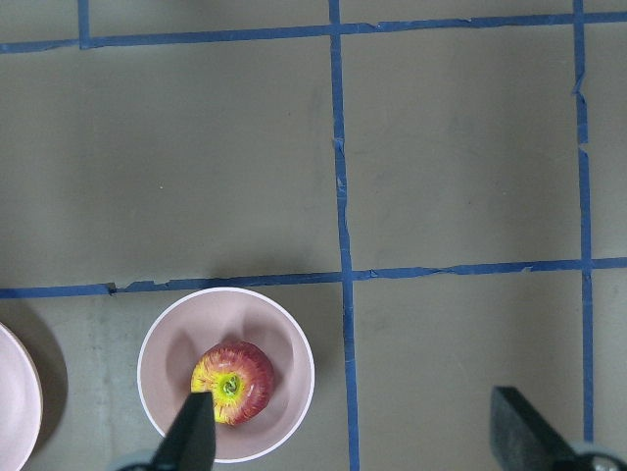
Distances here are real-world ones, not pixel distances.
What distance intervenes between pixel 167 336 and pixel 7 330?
0.16 metres

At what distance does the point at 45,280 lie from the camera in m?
0.45

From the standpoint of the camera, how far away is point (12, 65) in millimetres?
435

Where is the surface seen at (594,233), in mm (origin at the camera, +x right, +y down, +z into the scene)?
(270, 1, 444)

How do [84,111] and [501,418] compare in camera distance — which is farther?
[84,111]

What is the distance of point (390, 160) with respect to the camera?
44.0 centimetres

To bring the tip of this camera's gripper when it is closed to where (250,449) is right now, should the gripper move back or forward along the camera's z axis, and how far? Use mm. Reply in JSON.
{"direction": "forward", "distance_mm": 233}

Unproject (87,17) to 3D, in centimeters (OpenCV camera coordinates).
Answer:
(-22.3, -20.7, 43.3)

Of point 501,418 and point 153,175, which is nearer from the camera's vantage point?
point 501,418

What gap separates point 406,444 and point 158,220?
0.33 m

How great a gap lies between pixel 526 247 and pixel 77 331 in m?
0.45

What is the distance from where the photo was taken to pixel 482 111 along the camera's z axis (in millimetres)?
438

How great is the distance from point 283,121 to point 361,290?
0.18 meters

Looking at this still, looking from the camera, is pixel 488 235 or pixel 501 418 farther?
pixel 488 235

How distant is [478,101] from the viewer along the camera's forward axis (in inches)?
17.24

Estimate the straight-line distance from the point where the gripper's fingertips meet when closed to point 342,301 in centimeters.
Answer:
28.8

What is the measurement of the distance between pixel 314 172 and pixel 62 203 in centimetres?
24.9

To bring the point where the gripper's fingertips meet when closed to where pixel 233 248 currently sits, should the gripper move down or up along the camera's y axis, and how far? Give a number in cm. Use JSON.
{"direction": "up", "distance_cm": 4.4}

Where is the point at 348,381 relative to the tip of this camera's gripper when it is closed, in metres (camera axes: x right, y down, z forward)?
(0.018, 0.088, 0.291)

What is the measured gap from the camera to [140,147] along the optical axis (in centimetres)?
43.9

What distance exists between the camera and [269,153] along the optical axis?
44.0cm

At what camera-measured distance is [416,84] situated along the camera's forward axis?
43.7 centimetres

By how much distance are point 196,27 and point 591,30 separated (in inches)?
15.00

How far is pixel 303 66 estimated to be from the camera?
0.44 meters

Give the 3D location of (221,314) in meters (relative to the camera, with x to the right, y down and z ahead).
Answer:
(-0.096, 0.081, 0.447)
